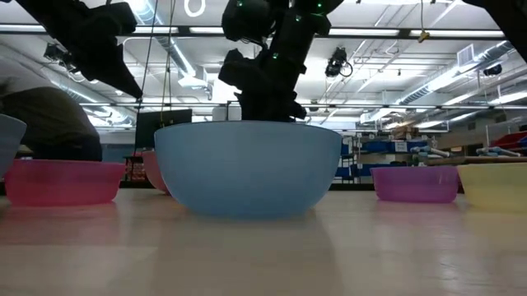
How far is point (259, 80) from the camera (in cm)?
31.3
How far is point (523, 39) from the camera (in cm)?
38.3
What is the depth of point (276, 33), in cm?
38.6
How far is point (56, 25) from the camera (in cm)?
36.8
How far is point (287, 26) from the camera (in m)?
0.375
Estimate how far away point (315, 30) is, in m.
0.395
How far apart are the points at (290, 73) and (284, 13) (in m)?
0.087
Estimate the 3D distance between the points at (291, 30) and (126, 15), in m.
0.253
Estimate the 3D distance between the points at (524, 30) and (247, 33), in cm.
38.9
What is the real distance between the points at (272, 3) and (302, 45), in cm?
7.5
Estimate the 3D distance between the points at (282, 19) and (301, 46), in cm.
4.8
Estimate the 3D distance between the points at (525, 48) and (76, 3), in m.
0.644
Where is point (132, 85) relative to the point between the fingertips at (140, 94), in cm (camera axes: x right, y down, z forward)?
-0.5, -1.1, -1.8
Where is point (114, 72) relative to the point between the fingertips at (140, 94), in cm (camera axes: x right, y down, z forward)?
-2.3, -2.7, -3.5
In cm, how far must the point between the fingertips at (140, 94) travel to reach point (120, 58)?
6.2
